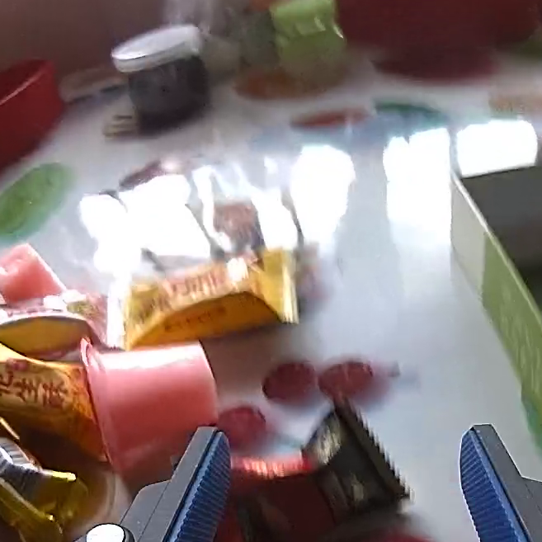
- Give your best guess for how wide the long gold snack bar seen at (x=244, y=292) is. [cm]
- Probably around 2.8 centimetres.
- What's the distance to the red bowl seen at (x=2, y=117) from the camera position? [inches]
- 13.6 inches.
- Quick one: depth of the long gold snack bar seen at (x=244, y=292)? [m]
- Approximately 0.187 metres.
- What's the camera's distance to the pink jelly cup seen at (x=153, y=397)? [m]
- 0.150 metres or so.
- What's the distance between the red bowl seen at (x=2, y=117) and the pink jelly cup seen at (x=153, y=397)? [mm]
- Roughly 358 millimetres.
